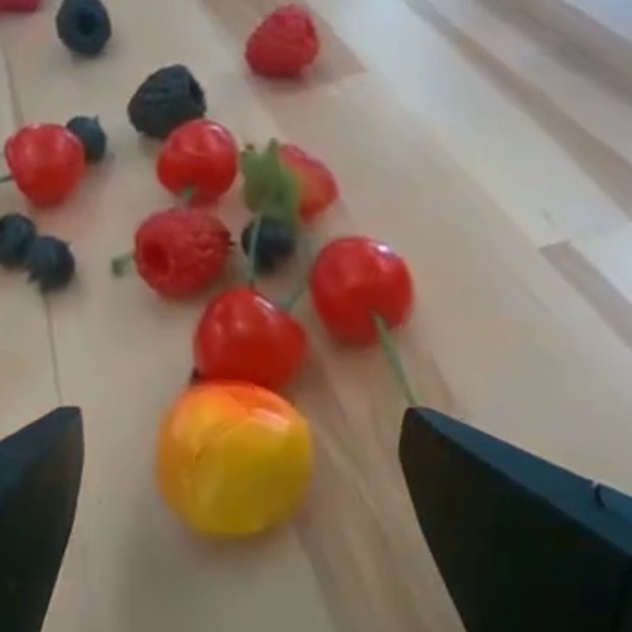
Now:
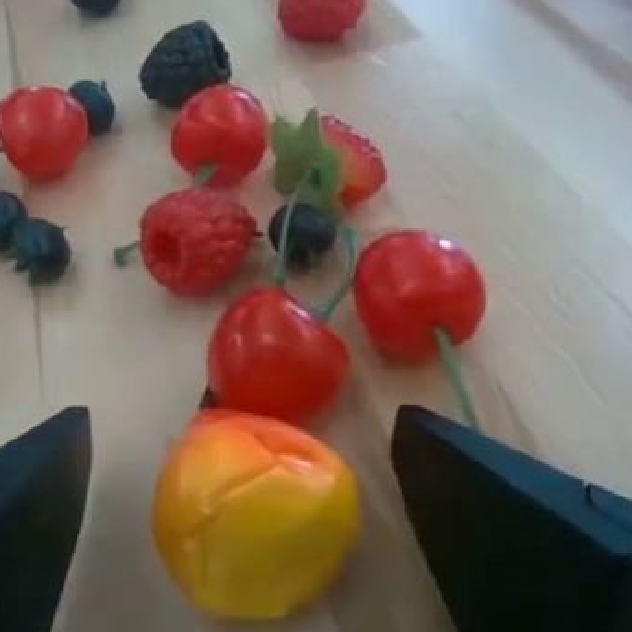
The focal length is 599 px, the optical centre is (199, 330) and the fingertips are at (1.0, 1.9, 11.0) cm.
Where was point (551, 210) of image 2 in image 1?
[473, 217]
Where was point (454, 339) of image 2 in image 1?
[389, 324]
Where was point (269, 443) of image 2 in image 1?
[243, 401]
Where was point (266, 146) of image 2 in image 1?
[237, 170]
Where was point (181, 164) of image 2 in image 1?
[166, 187]
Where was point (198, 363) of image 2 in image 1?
[185, 349]
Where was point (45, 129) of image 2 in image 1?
[48, 160]
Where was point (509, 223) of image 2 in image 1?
[438, 228]
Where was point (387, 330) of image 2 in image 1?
[337, 318]
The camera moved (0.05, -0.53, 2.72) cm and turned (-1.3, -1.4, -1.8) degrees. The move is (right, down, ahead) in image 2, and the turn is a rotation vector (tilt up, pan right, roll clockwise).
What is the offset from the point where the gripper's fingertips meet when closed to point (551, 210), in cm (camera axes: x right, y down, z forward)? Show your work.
In image 1: (473, 217)
Lens distortion: small
Without the rotation = (473, 217) rotated by (1.3, 1.4, 1.8) degrees = (496, 211)
Disparity in x = 496 - 551 = -55 px
Pixels from centre = 496 - 199 = 297 px
Depth = (focal length * move right - pixels from centre * move ahead) / disparity = (599 * 0.05 - 297 * 2.72) / (-55) = (29.95 - 807.84) / (-55) = -777.89 / (-55) = 14.1 cm
Right of the camera = (x - centre x) * depth / focal length = (551 - 199) * 14.1 / 599 = 8.3 cm
Down from the camera = (y - centre y) * depth / focal length = (210 - 330) * 14.1 / 599 = -2.8 cm
From the fingertips = (right, down, depth) - fingertips = (8.3, -2.8, 14.1) - (1.0, 1.9, 11.0) = (7.3, -4.7, 3.1) cm
If I closed now, would that point be between the fingertips? no
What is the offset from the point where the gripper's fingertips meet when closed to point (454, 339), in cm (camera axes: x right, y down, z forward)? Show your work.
In image 1: (389, 324)
Lens distortion: small
Without the rotation = (389, 324) rotated by (1.3, 1.4, 1.8) degrees = (406, 317)
Disparity in x = 406 - 454 = -48 px
Pixels from centre = 406 - 199 = 207 px
Depth = (focal length * move right - pixels from centre * move ahead) / disparity = (599 * 0.05 - 207 * 2.72) / (-48) = (29.95 - 563.04) / (-48) = -533.09 / (-48) = 11.1 cm
Right of the camera = (x - centre x) * depth / focal length = (454 - 199) * 11.1 / 599 = 4.7 cm
Down from the camera = (y - centre y) * depth / focal length = (339 - 330) * 11.1 / 599 = 0.2 cm
From the fingertips = (right, down, depth) - fingertips = (4.7, 0.2, 11.1) - (1.0, 1.9, 11.0) = (3.7, -1.7, 0.1) cm
If I closed now, would that point be between the fingertips? maybe
